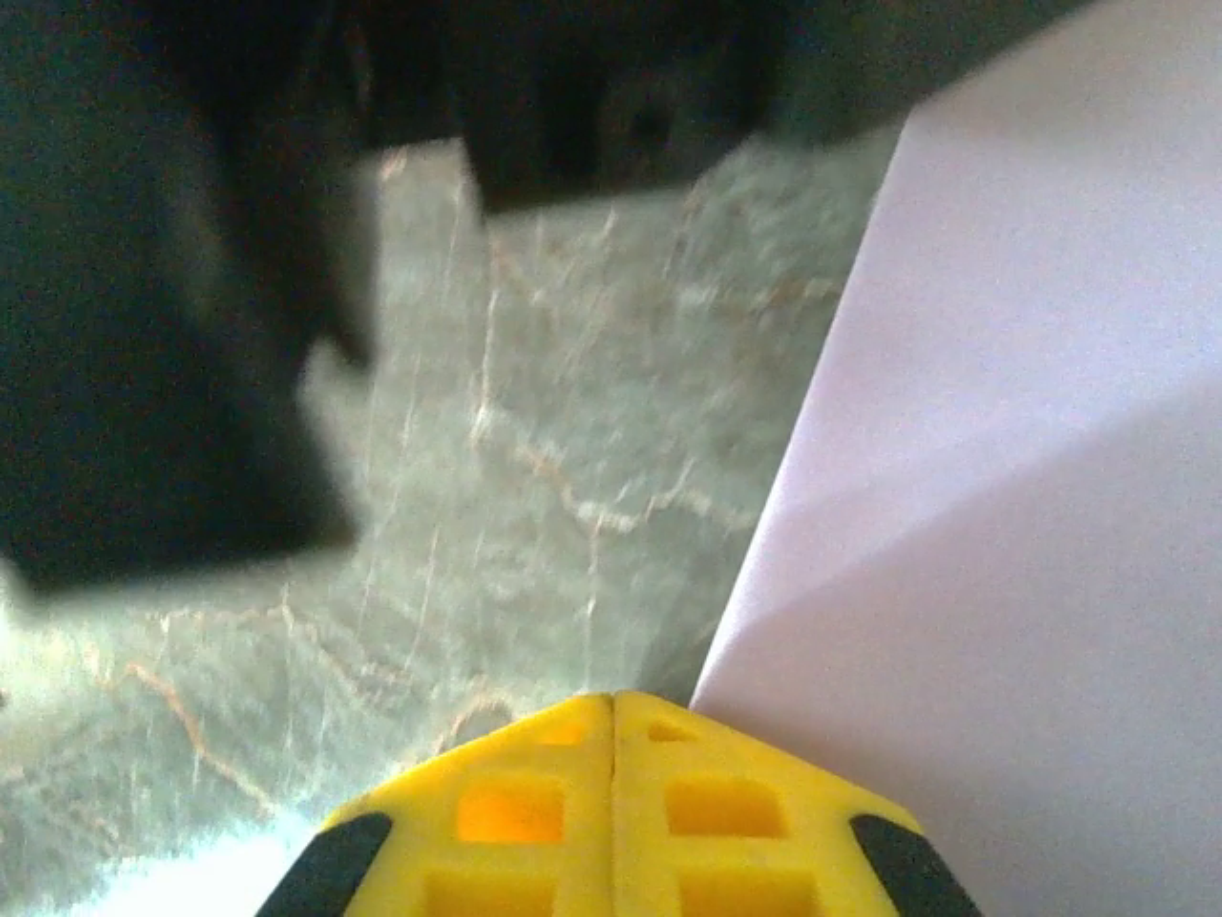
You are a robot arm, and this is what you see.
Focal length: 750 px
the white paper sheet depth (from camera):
0.074 m
